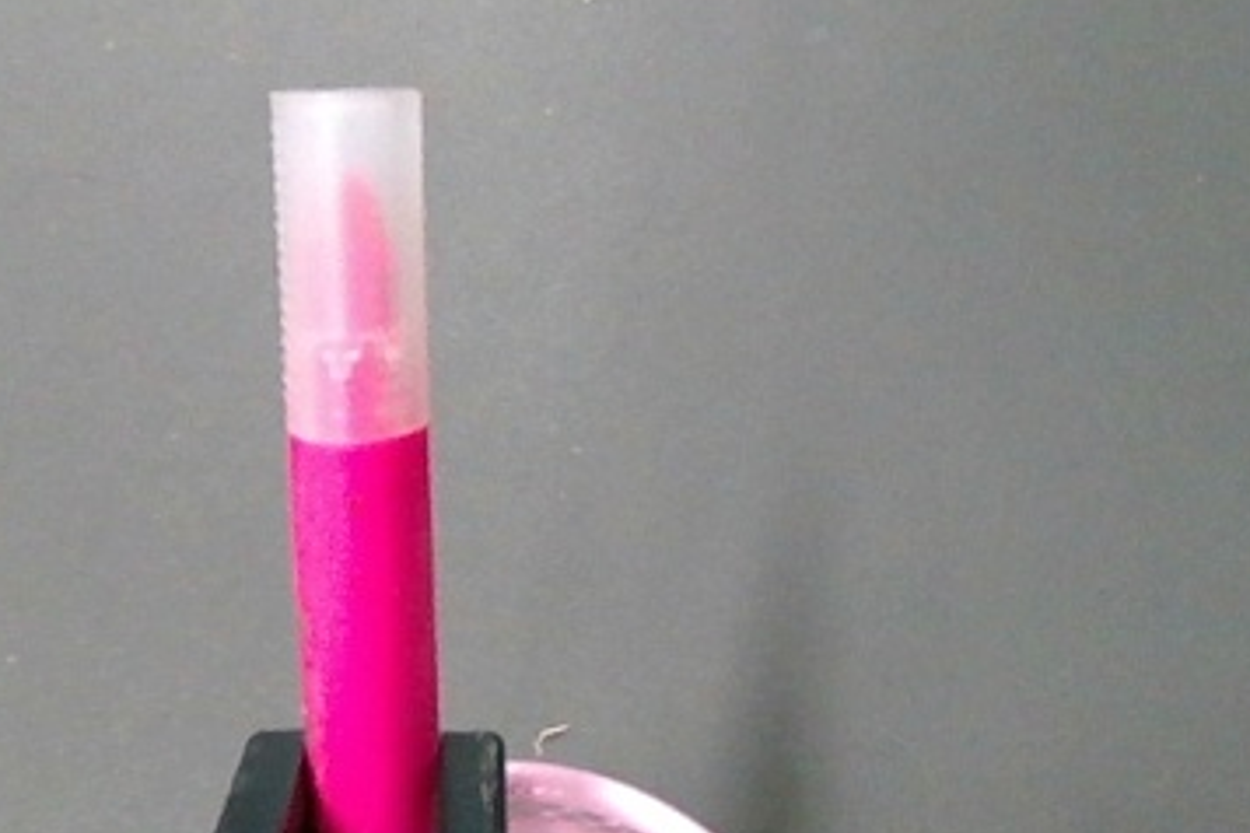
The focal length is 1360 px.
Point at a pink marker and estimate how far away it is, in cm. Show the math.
Position in the image: (362, 561)
Opposite edges: (299, 642), (435, 637)
Size in pixels = sqrt((435 - 299)^2 + (642 - 637)^2) = 136 px
Real size: about 1.5 cm
Depth = focal length * real size / size in pixels = 1360 * 1.5 / 136 = 15.0 cm
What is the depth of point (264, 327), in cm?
36.6
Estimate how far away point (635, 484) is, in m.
0.32
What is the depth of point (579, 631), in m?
0.30
